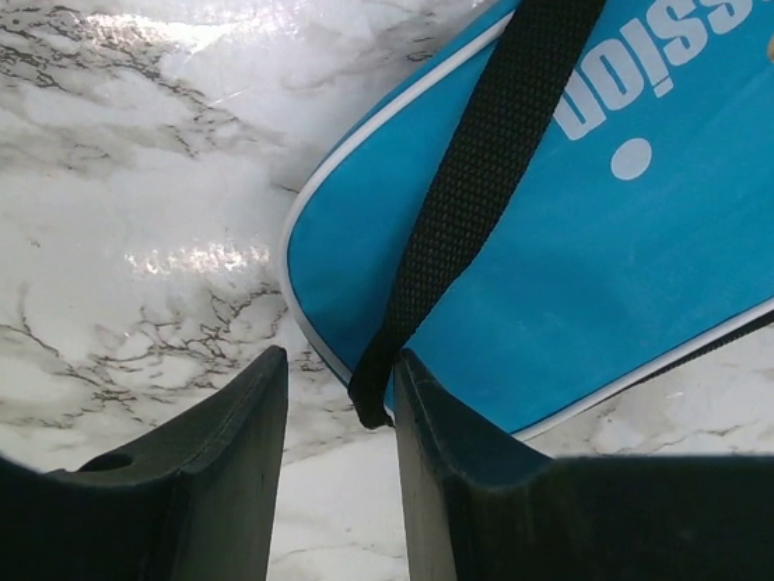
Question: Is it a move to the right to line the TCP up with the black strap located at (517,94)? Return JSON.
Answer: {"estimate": true}

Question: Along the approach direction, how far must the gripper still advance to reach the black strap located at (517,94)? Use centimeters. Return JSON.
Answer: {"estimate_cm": 3.4}

